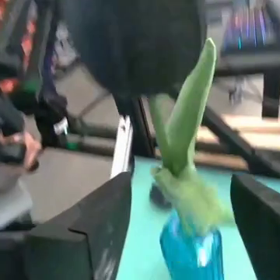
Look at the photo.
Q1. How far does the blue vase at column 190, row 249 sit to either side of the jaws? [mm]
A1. Right by 16 mm.

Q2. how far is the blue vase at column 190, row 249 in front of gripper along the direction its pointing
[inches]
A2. Approximately 3.0 in.

